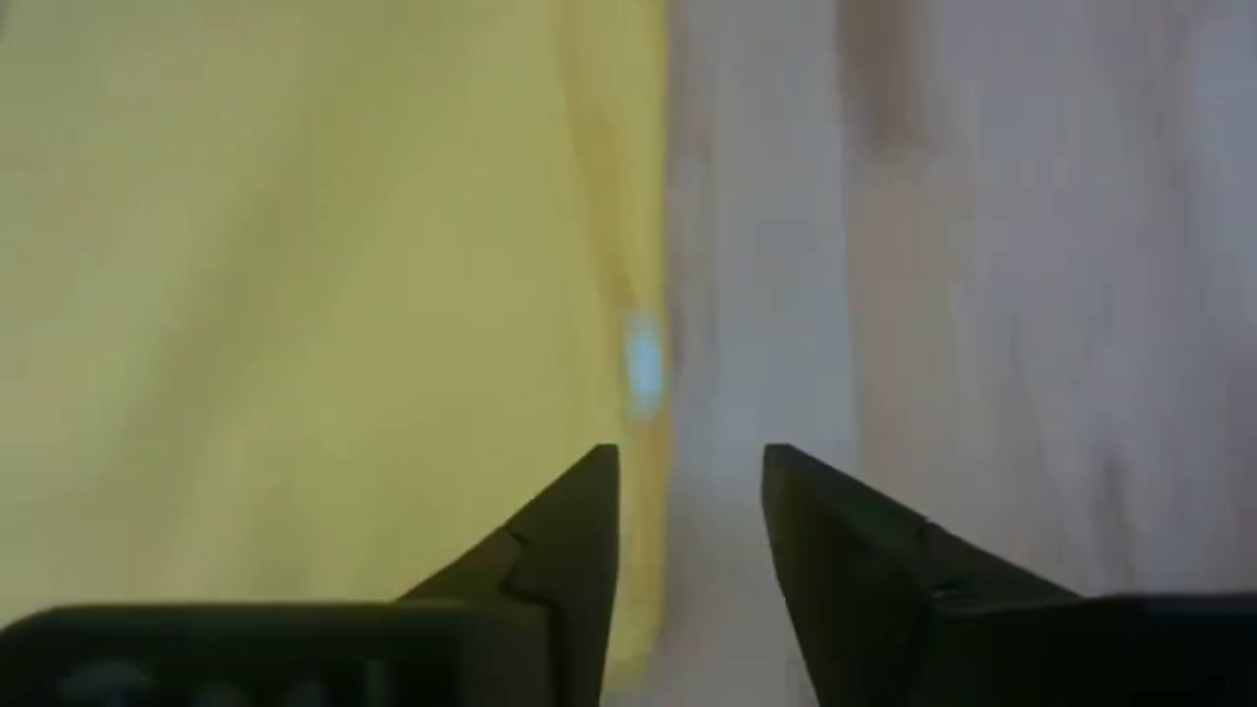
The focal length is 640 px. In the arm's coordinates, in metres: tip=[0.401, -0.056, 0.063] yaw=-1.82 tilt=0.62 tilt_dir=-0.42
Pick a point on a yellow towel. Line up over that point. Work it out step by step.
Yellow towel: pixel (334, 187)
Where the gripper would land: (635, 487)
Offset right in the picture: about -0.094 m
Offset up in the picture: about 0.089 m
Picture right, in the arm's axes = (cos(yaw), sin(yaw)) = (cos(-1.82), sin(-1.82)) = (-0.247, -0.969)
Picture up, in the arm's axes = (-sin(yaw), cos(yaw)) = (0.969, -0.247)
Move = offset right * picture right + offset up * picture up = -0.094 * (-0.247, -0.969) + 0.089 * (0.969, -0.247) = (0.109, 0.069) m
New position = tip + move = (0.401, -0.056) + (0.109, 0.069) = (0.510, 0.013) m
Length of the move = sqrt(0.109^2 + 0.069^2) = 0.129 m
Already lined up (within 0.02 m)? 0.129 >= 0.02, so no
